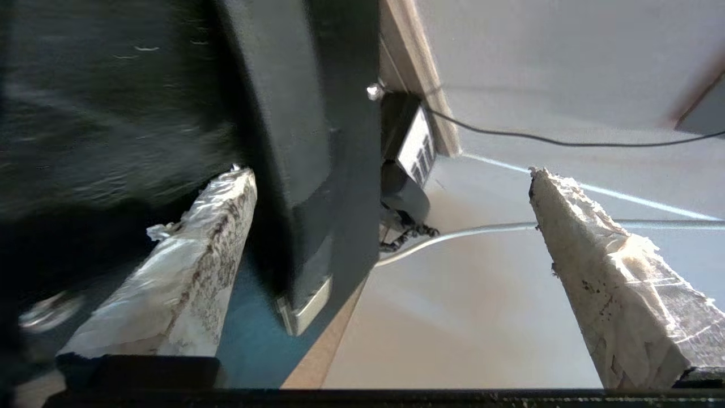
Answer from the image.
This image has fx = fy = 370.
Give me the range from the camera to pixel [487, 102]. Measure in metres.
0.44

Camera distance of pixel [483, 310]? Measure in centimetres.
58

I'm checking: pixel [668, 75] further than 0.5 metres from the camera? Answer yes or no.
No.

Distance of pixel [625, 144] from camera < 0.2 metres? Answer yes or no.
No.

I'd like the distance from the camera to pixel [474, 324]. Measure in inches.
23

